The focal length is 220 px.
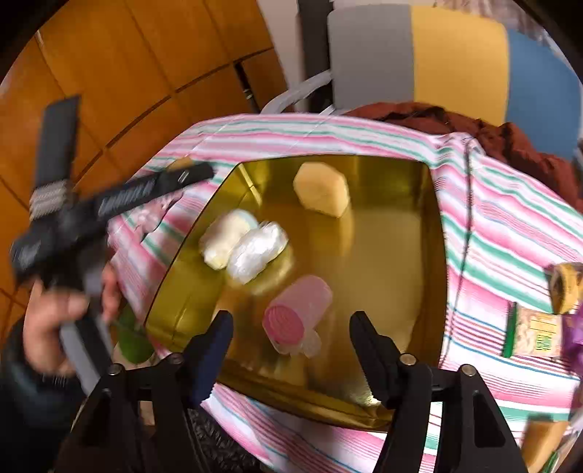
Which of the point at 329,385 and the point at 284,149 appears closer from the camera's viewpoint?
the point at 329,385

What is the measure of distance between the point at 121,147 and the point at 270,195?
714 millimetres

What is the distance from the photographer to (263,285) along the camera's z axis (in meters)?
0.240

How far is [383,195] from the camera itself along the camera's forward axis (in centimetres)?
26.0

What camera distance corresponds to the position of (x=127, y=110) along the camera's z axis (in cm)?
52.7

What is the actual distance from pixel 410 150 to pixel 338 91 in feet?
2.374

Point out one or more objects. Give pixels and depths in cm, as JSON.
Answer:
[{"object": "tray", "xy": [364, 403], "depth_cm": 14.8}, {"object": "sponge", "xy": [322, 193], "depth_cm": 24.2}, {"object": "pink hair roller", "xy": [297, 313], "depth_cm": 14.5}]

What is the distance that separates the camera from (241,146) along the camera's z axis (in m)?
0.441

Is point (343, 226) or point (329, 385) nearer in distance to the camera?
point (329, 385)

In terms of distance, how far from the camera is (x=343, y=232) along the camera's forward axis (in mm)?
248

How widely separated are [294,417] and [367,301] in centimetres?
12.7

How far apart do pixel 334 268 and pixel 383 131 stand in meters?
0.295

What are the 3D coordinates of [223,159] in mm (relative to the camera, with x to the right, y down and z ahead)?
(-139, -201, 431)

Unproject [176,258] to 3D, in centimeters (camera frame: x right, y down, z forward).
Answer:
(-13.4, 0.6, 24.2)

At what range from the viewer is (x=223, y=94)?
834mm

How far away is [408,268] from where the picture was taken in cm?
20.3

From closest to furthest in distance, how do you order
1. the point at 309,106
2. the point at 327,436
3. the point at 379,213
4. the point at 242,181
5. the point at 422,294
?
the point at 327,436
the point at 422,294
the point at 379,213
the point at 242,181
the point at 309,106

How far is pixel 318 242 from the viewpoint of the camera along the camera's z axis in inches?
9.85
